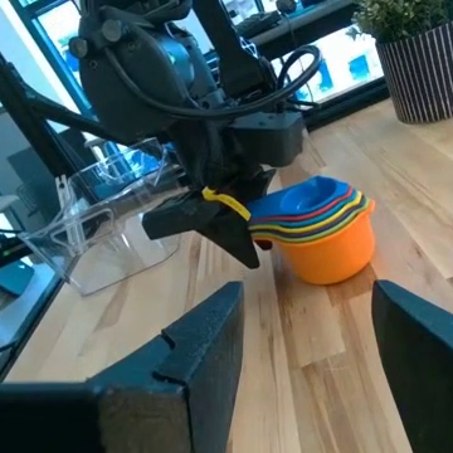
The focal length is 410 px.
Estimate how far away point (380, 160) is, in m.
0.522
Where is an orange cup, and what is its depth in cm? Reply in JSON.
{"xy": [326, 259], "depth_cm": 34.1}
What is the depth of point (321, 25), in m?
1.075
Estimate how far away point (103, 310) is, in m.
0.482
